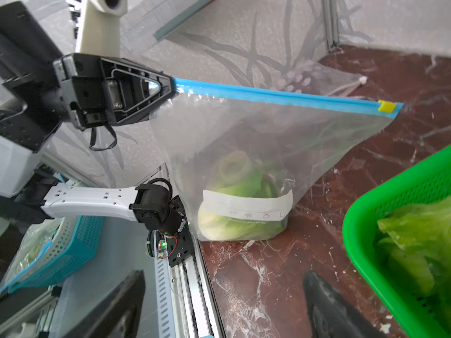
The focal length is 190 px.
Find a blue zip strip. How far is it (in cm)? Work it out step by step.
Position in the image: (187, 86)
Edge pixels: (176, 86), (399, 111)
Apparent span = √((399 - 176)² + (111 - 86)²) = 224 px
Real span ≈ 21.3 cm
Depth = focal length × real span / apparent span = 190 × 21.3 / 224 = 18.1 cm
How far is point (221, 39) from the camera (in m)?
0.61
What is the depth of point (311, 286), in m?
0.09
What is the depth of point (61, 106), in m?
0.25
